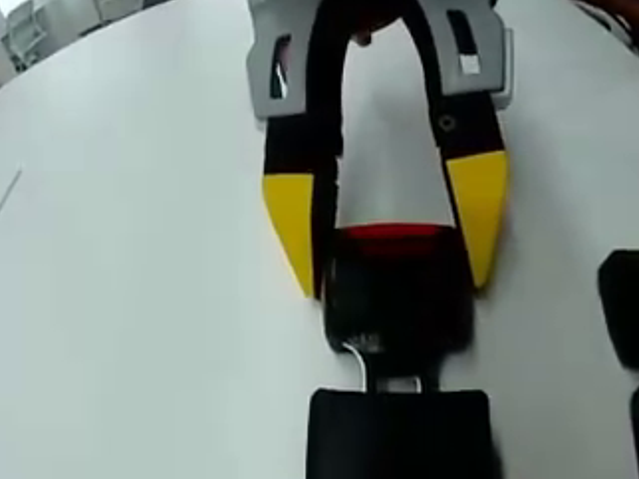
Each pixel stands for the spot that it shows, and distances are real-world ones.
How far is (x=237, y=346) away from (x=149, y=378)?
0.136ft

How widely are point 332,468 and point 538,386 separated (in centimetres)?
8.2

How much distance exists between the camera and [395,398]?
3.97 inches

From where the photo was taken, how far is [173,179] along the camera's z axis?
0.241 metres

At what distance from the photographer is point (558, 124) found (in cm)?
22.0

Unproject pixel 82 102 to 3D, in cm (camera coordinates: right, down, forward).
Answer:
(-25.4, -15.7, 38.2)

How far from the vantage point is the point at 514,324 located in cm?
14.4

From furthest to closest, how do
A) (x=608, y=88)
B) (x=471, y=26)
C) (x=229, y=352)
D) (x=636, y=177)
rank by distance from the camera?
(x=608, y=88), (x=636, y=177), (x=229, y=352), (x=471, y=26)

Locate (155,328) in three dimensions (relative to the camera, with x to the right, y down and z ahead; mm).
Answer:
(-74, 36, 175)

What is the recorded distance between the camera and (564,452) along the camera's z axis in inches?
4.31

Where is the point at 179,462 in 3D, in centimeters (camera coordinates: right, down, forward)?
(-5.5, 7.8, 13.4)

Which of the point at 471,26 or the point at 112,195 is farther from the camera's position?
the point at 112,195

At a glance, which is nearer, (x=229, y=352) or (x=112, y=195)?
(x=229, y=352)

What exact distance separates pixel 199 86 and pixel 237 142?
108mm

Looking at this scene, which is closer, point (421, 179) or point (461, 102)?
point (461, 102)

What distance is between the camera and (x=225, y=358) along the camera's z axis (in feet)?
0.519

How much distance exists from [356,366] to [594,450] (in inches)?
3.63

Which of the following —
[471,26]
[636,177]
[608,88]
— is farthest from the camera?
[608,88]

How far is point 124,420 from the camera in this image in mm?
149

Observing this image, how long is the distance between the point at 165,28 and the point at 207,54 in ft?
0.588

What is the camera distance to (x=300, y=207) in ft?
0.502

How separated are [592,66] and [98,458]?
40.6 centimetres

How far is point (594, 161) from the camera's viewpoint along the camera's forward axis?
0.640 ft
